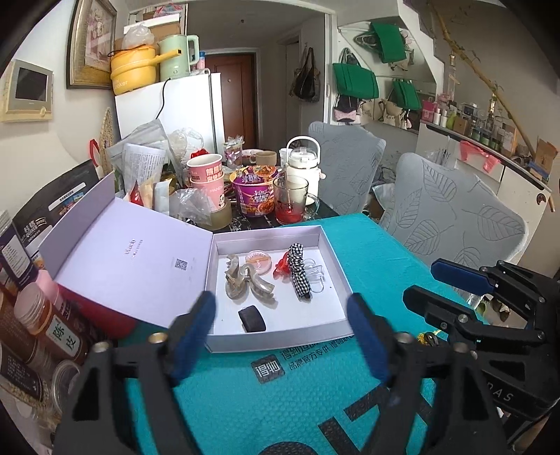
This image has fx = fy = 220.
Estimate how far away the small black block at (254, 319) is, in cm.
29.0
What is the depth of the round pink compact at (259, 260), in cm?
42.4
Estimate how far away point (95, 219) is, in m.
0.249
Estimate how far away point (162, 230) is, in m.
0.322
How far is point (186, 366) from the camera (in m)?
0.069
